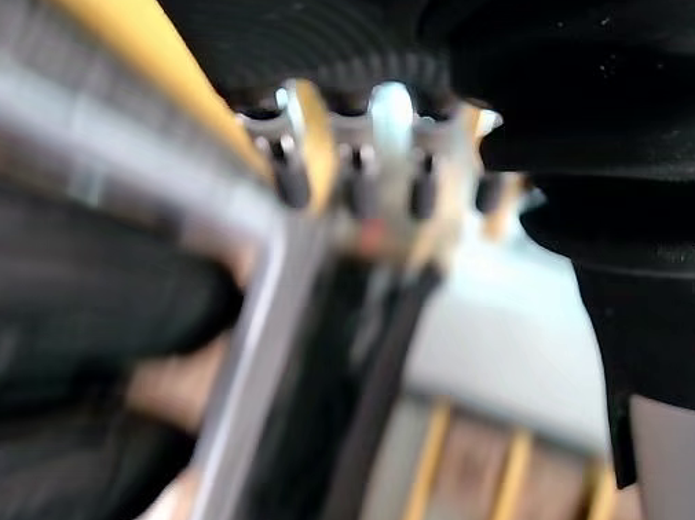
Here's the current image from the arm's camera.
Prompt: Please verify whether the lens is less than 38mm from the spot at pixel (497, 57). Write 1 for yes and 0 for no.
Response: 0

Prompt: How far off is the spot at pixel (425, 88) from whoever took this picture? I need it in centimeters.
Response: 9.6cm.

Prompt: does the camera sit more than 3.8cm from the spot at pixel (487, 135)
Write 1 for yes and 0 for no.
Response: 1

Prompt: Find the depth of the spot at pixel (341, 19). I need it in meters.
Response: 0.076m.

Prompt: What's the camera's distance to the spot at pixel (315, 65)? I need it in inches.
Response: 3.5in.

